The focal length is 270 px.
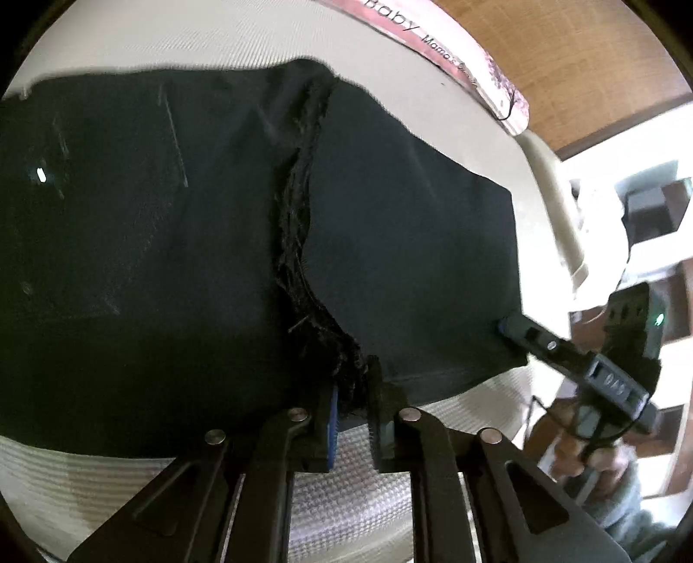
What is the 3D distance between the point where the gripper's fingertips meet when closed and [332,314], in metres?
0.026

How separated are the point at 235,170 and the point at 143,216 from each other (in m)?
0.052

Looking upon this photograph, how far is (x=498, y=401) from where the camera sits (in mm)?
222

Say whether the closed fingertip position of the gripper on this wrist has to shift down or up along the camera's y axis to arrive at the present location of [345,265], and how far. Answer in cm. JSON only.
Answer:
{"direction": "up", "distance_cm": 5.0}

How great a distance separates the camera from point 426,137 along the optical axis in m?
0.254

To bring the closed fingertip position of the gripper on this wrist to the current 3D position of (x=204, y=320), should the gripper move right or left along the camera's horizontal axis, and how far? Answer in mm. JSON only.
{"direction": "left", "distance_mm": 61}

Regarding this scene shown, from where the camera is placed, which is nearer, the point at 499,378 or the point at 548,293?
the point at 499,378

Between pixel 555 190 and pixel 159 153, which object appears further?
pixel 555 190

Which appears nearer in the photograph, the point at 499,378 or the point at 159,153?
the point at 159,153

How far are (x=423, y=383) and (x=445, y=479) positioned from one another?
0.118 metres

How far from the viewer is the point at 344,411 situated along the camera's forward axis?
0.400 ft

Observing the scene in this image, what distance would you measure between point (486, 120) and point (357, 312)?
0.516 m

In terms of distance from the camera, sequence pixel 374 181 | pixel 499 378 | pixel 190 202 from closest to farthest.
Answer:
pixel 190 202, pixel 374 181, pixel 499 378

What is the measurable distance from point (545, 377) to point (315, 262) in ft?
1.276

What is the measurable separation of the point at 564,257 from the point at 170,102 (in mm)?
982

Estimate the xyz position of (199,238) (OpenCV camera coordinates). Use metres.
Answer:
(-0.067, -0.024, 0.106)

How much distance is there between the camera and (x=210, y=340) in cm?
10.3

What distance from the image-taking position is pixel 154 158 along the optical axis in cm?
9.2

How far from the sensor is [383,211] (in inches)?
6.72

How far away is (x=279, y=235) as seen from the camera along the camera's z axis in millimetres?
127

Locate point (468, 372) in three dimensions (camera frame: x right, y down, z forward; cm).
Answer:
(9.8, 6.5, 19.5)

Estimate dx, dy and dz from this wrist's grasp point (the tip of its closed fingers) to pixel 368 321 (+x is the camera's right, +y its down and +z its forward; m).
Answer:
(0.012, -0.018, 0.021)

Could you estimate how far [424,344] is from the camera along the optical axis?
0.571 ft

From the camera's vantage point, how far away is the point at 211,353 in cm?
10.2

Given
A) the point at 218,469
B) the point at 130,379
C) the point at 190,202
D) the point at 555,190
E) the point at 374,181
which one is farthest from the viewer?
the point at 555,190

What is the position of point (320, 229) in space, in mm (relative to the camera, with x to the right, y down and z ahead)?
(-15, -34, 140)

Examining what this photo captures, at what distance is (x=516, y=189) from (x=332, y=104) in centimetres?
42.5
